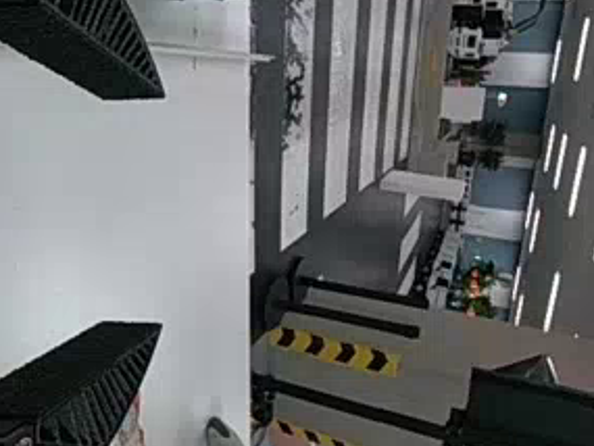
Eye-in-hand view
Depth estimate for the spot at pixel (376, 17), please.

From where the picture was taken, the spot at pixel (376, 17) is about 3.91 meters away.

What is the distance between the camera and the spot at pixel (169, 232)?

The spot at pixel (169, 232) lies at roughly 0.59 meters from the camera.

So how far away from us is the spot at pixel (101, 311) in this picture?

The distance from the camera to the spot at pixel (101, 311) is 0.50 meters.

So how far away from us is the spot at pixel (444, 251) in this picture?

The camera is separated from the spot at pixel (444, 251) by 11.35 meters.

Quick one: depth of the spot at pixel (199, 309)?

The spot at pixel (199, 309) is at a depth of 0.68 meters.

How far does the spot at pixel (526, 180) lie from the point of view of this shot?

The spot at pixel (526, 180) is at a depth of 13.13 meters.

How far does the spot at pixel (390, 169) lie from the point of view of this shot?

The spot at pixel (390, 169) lies at roughly 5.44 meters from the camera.

